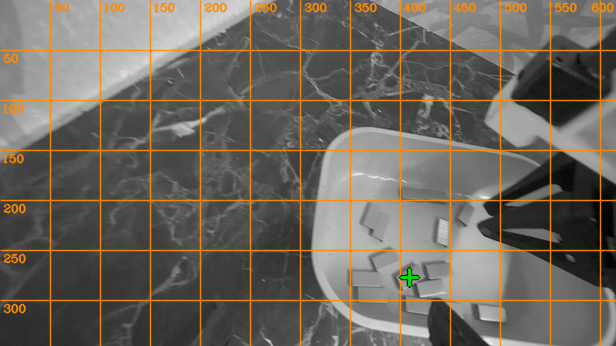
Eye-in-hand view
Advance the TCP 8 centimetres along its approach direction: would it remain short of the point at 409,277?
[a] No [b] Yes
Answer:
b
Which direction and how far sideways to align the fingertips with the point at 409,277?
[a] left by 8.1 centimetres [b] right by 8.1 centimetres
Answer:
b
